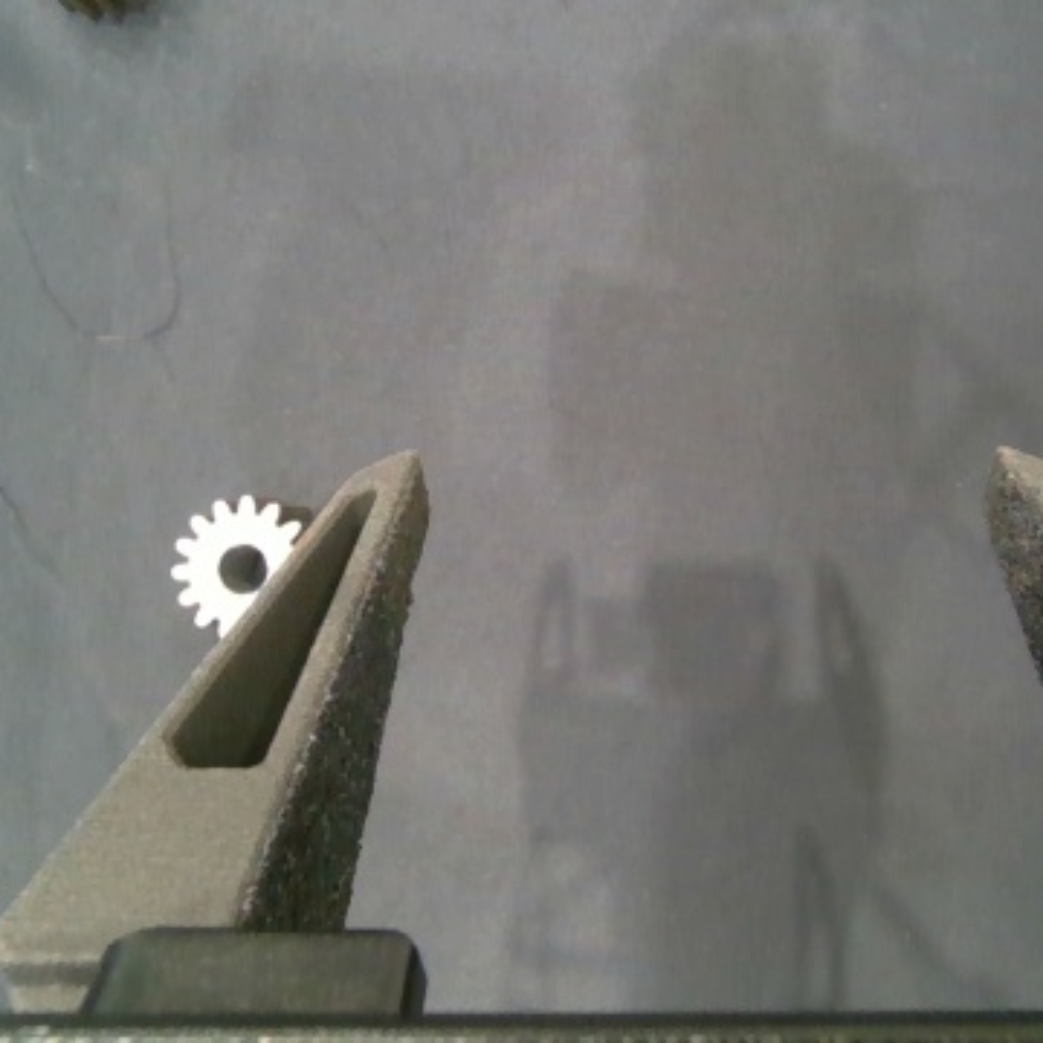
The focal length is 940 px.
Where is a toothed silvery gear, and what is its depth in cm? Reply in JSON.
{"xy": [241, 540], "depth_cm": 27.1}
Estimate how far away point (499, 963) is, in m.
0.289
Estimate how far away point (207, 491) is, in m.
0.297
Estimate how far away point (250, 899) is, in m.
0.068
